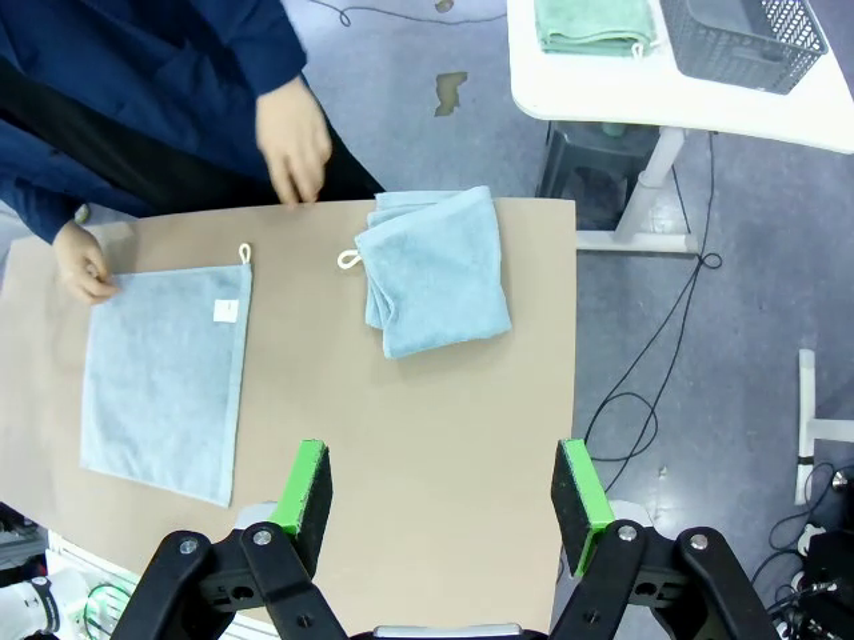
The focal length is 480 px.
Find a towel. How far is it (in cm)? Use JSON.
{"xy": [429, 246], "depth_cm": 57.6}
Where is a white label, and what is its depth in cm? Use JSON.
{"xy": [227, 310], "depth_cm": 64.9}
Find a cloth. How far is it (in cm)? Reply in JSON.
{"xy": [164, 352], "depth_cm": 66.3}
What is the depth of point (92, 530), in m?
0.65
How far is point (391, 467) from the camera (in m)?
0.57
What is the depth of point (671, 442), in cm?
130.3
